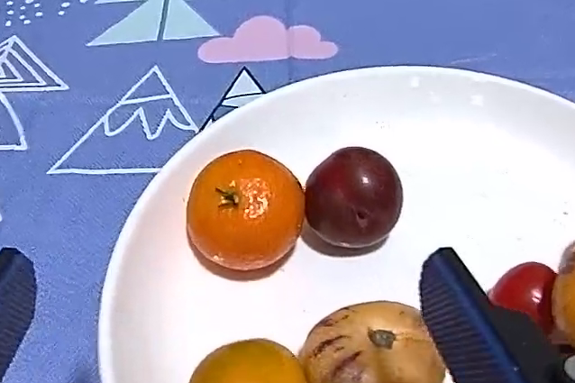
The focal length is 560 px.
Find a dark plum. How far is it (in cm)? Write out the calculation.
Location: (355, 196)
Endpoints: (354, 146), (354, 250)
Size in the image = 250 - 146 = 104 px
True size ≈ 4.1 cm
Distance = focal length × true size / size in the image = 560 × 4.1 / 104 = 22.1 cm
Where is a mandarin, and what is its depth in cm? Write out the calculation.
Location: (243, 209)
Endpoints: (241, 273), (249, 150)
Size in the image = √((249 - 241)² + (273 - 150)²) = 123 px
True size ≈ 4.7 cm
Distance = focal length × true size / size in the image = 560 × 4.7 / 123 = 21.4 cm
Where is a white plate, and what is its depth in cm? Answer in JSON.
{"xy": [460, 102], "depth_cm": 26.2}
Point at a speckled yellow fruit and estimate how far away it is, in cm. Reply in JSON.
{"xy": [375, 363], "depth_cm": 14.7}
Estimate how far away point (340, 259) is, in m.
0.219
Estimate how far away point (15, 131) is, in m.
0.306
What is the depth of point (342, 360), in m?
0.151
